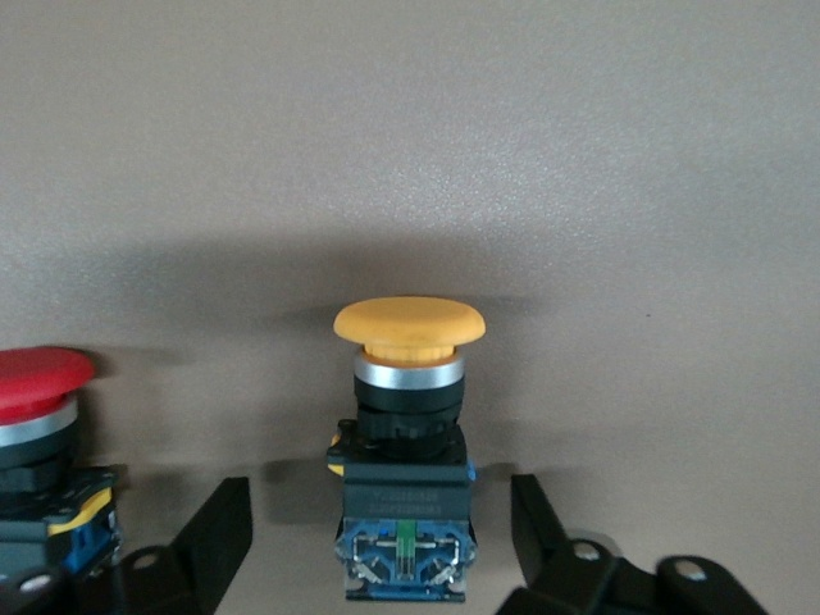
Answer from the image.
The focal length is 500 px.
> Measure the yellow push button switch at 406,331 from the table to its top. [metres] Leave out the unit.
0.024
